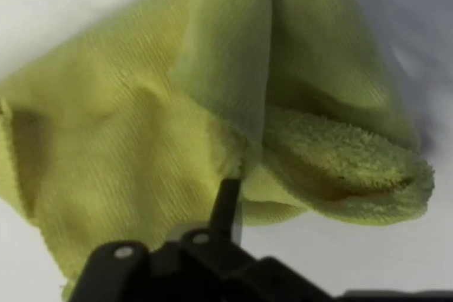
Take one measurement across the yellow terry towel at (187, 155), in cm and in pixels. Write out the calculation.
Actual size ≈ 16.1 cm
Edges: (48, 246), (370, 37)
Size in pixels = √((370 - 48)² + (246 - 37)²) = 384 px
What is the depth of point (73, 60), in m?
0.18
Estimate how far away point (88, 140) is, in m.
0.19
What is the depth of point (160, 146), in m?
0.18
